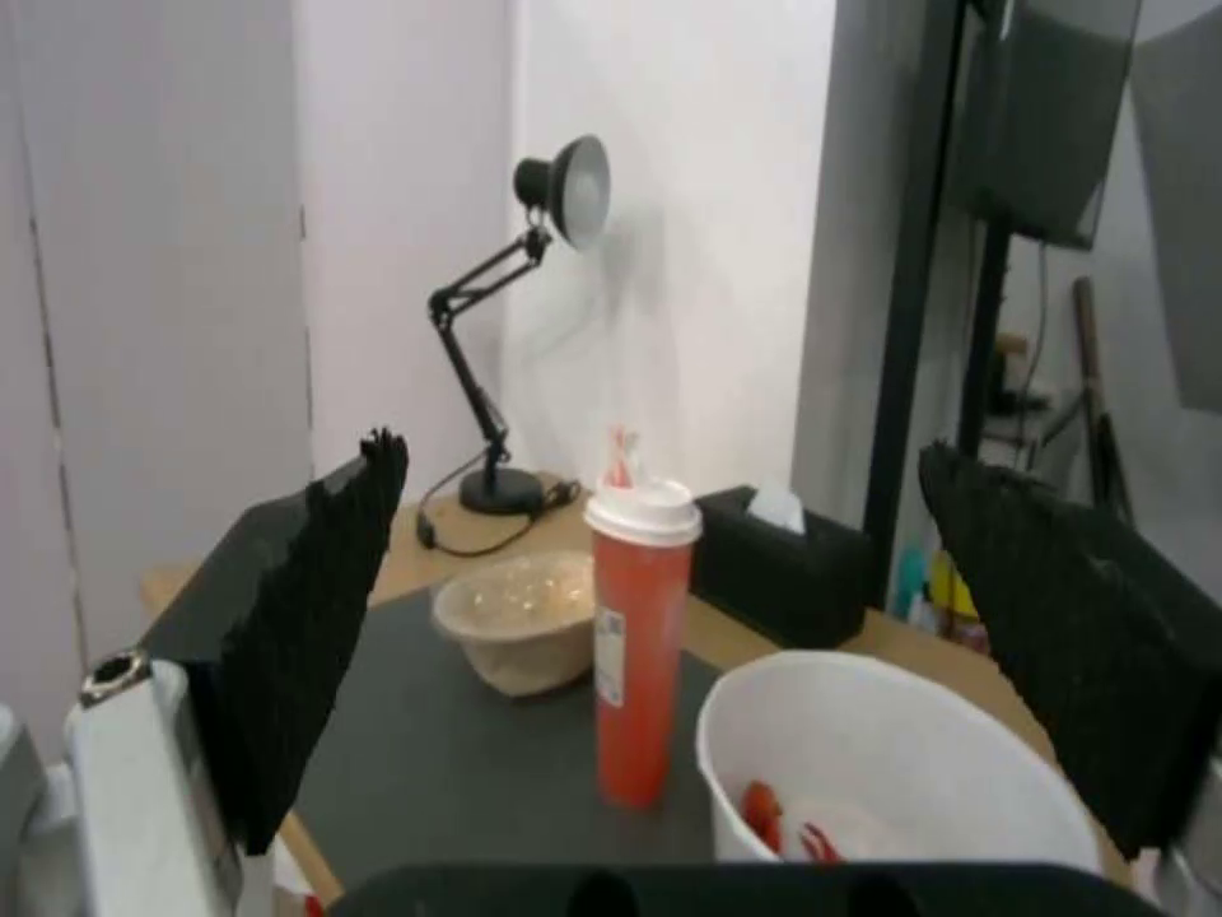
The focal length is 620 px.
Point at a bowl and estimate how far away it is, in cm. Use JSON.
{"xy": [532, 594], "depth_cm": 69.0}
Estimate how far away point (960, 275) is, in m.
1.194
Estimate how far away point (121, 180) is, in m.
1.007
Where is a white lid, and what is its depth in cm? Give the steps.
Pixel: (656, 513)
Opposite edges: (584, 513), (699, 513)
Size in the image = 699 - 584 = 115 px
Real size: about 8.6 cm
Depth = focal length * real size / size in the image = 620 * 8.6 / 115 = 46.4 cm
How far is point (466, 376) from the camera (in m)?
1.061
